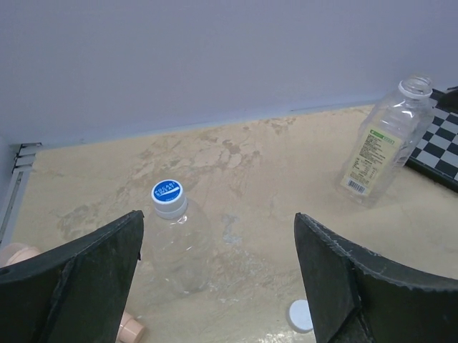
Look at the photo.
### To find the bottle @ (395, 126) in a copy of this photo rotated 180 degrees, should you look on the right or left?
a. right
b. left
b.

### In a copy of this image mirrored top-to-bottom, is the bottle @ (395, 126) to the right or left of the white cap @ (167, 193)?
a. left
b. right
b.

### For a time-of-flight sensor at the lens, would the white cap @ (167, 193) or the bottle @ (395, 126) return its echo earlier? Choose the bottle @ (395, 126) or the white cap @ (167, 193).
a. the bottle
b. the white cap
b.

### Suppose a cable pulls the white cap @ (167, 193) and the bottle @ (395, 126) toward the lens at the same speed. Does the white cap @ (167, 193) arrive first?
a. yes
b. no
a.

